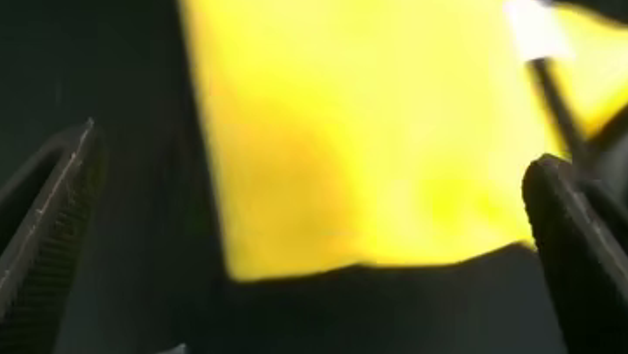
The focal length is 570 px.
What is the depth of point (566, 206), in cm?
10.5
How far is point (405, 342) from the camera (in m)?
0.255
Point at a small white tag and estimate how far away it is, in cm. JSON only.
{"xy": [534, 23], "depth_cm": 20.5}
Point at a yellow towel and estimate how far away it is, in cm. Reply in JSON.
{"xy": [379, 126], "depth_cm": 20.2}
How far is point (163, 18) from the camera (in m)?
0.213
